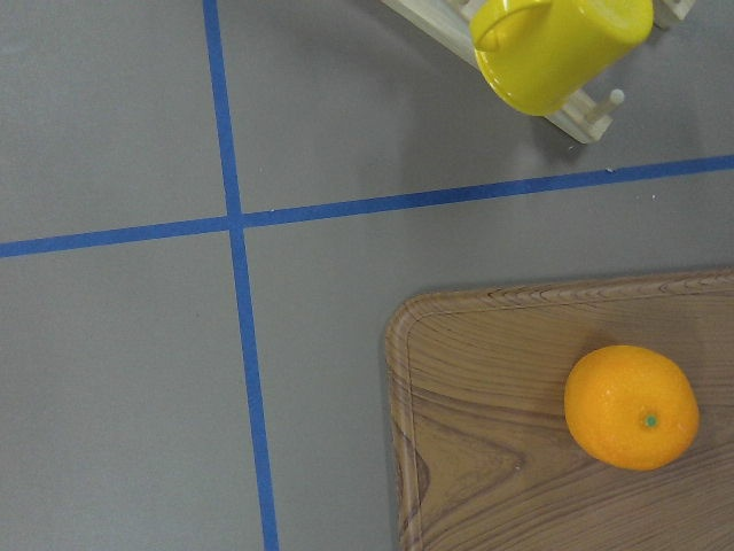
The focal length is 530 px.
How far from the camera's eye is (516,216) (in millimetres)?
373

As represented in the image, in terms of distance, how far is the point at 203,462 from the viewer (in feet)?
1.21

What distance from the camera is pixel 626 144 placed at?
0.38 meters

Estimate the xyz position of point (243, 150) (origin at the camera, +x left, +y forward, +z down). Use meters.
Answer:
(0.087, 0.374, -0.089)

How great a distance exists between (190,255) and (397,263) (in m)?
0.14

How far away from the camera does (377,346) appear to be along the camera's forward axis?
37.1 cm

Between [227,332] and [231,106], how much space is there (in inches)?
6.25

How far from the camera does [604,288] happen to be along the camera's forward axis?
0.36 meters

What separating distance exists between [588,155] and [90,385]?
1.261 feet

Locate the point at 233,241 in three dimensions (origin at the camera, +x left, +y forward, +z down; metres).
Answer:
(0.094, 0.373, -0.025)

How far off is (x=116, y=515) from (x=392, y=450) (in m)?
0.20

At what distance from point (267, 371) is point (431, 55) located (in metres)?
0.25

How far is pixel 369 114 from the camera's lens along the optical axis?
37.4 centimetres

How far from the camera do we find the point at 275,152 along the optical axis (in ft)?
1.23

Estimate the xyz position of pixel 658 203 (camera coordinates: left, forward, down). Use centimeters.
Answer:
(-20.5, 37.4, -5.2)

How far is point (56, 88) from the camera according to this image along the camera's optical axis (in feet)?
1.23

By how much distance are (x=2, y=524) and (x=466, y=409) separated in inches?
13.03

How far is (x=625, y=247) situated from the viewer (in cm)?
37.3
